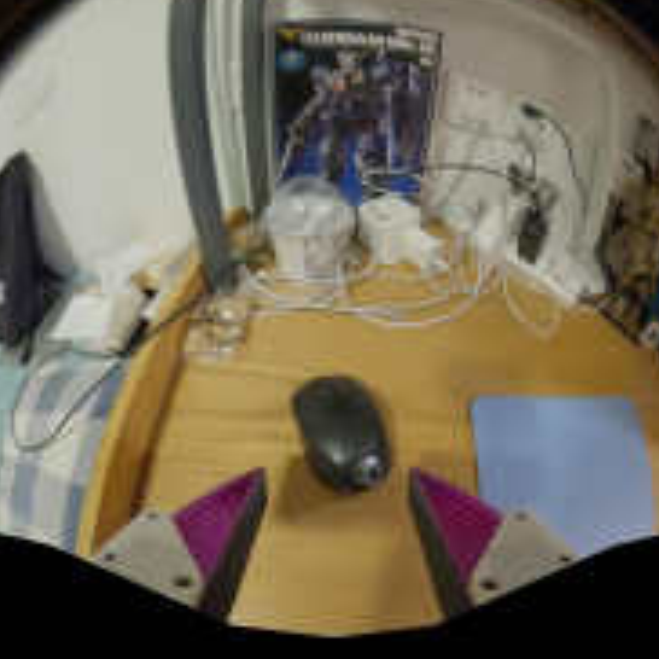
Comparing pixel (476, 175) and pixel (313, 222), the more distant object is pixel (476, 175).
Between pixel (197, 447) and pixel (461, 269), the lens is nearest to pixel (197, 447).
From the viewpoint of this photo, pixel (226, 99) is 344 millimeters away.
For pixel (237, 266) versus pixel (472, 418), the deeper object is pixel (237, 266).
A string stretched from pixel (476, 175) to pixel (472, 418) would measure 374 millimeters.
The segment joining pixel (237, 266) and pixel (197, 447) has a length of 191 millimeters.
